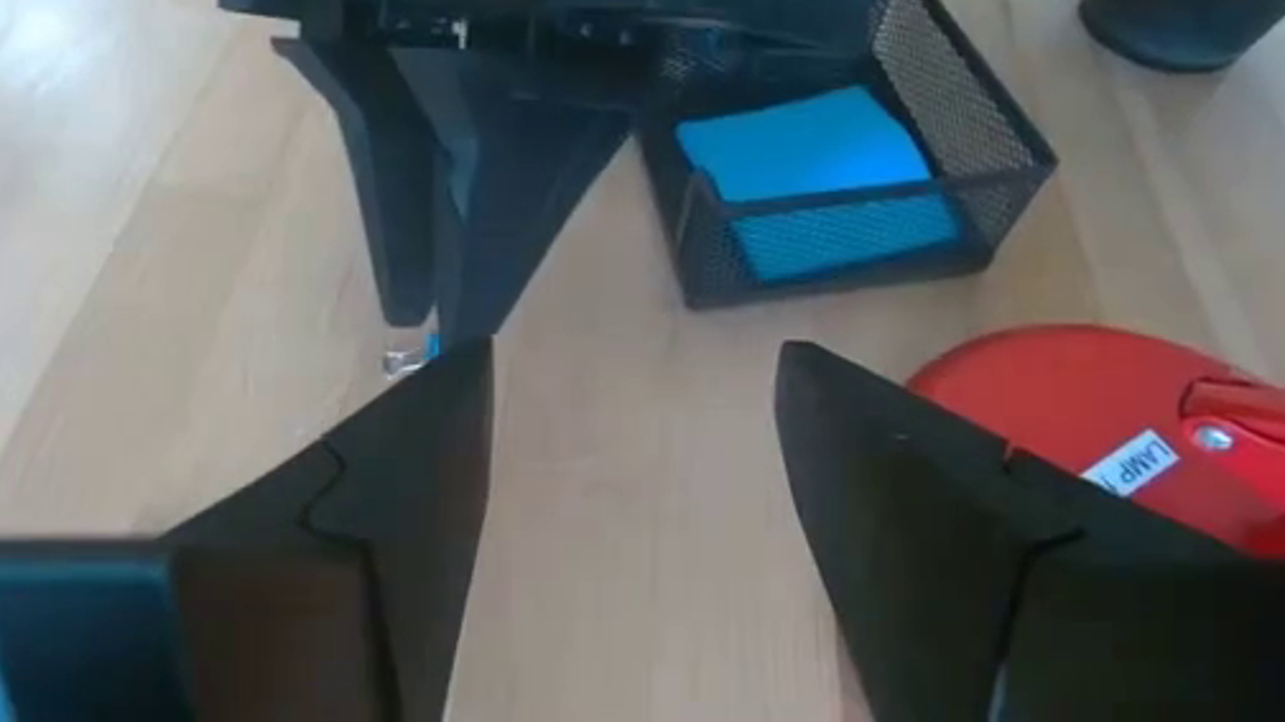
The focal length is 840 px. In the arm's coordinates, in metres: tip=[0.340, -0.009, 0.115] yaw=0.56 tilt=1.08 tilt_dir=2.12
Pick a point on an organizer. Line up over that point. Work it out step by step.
Organizer: at (914, 228)
Going straight down, the gripper lands at: (590, 677)
Offset right in the picture ≈ 0.103 m
Offset up in the picture ≈ 0.121 m
Picture right, in the arm's axes = (cos(yaw), sin(yaw)) = (cos(0.56), sin(0.56)) = (0.847, 0.531)
Picture up, in the arm's axes = (-sin(yaw), cos(yaw)) = (-0.531, 0.847)
Move = offset right · picture right + offset up · picture up = 0.103 · (0.847, 0.531) + 0.121 · (-0.531, 0.847) = (0.023, 0.157) m
Goal = tip + move = (0.340, -0.009) + (0.023, 0.157) = (0.363, 0.148) m
Distance to move = √(0.023² + 0.157²) = 0.159 m
Lined up already (within 0.02 m)? 0.159 ≥ 0.02, so no
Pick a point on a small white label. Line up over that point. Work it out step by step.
Small white label: at (1148, 455)
Going straight down, the gripper lands at: (590, 677)
Offset right in the picture ≈ 0.142 m
Offset up in the picture ≈ 0.044 m
Picture right, in the arm's axes = (cos(yaw), sin(yaw)) = (cos(0.56), sin(0.56)) = (0.847, 0.531)
Picture up, in the arm's axes = (-sin(yaw), cos(yaw)) = (-0.531, 0.847)
Move = offset right · picture right + offset up · picture up = 0.142 · (0.847, 0.531) + 0.044 · (-0.531, 0.847) = (0.097, 0.113) m
Goal = tip + move = (0.340, -0.009) + (0.097, 0.113) = (0.437, 0.104) m
Distance to move = √(0.097² + 0.113²) = 0.149 m
Lined up already (within 0.02 m)? 0.149 ≥ 0.02, so no
